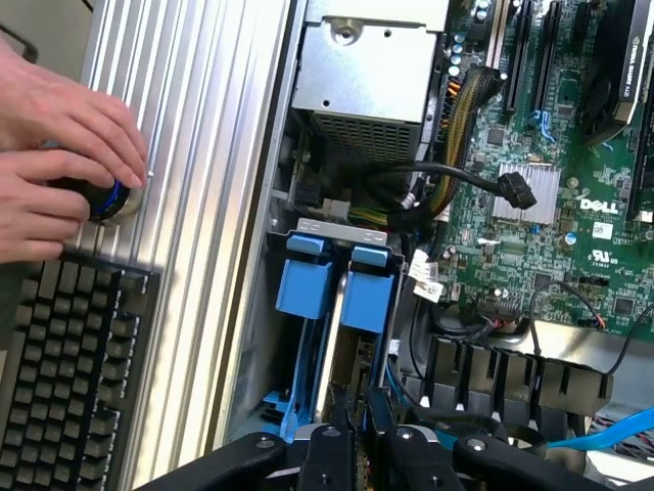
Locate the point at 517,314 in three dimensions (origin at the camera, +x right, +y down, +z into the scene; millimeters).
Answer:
(145, 49, 304)

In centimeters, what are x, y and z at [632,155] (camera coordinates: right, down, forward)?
(23.3, -7.2, 30.3)

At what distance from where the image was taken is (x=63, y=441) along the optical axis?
0.353 metres

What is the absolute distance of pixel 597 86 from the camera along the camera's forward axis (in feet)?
0.899

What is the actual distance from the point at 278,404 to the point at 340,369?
2.08 inches

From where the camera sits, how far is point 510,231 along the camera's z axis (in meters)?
0.314

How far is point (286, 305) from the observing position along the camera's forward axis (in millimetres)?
199

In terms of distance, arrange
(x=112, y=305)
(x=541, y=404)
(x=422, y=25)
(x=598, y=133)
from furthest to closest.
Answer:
(x=112, y=305) → (x=598, y=133) → (x=541, y=404) → (x=422, y=25)

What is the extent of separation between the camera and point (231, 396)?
0.188m

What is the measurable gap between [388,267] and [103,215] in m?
0.297

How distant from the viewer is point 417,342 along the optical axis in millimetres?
326

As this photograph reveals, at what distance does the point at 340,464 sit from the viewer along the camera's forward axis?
0.276 ft

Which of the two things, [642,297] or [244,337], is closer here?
[244,337]

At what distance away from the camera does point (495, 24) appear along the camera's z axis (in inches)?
12.32

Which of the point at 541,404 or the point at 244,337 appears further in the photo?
the point at 541,404

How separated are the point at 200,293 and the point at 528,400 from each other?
281 mm

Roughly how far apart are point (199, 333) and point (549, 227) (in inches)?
12.34

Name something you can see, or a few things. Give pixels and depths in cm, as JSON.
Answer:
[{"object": "keyboard", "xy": [62, 368], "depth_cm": 35.5}, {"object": "disk", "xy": [365, 302], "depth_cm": 19.3}]
